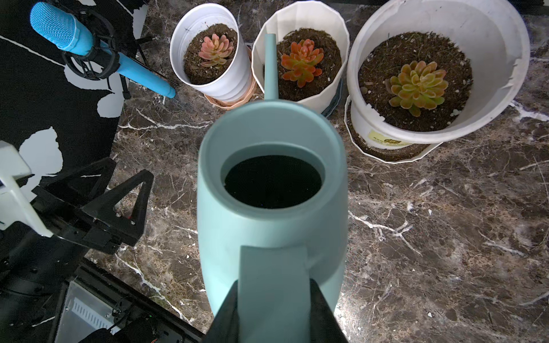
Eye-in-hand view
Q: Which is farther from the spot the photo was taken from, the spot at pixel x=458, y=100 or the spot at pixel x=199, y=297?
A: spot at pixel x=199, y=297
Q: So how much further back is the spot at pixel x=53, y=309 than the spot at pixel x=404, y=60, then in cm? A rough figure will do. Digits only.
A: 28
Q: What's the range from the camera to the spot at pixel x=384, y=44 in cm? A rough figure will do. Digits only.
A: 27
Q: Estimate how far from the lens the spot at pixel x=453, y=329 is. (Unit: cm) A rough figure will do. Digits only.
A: 31
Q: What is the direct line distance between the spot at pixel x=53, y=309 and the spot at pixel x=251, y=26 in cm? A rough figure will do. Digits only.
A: 89
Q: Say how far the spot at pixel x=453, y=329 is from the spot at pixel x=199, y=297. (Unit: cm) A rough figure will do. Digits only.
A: 47
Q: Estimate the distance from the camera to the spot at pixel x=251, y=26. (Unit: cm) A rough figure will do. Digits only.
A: 43
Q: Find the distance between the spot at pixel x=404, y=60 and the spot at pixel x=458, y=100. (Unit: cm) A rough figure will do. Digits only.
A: 8
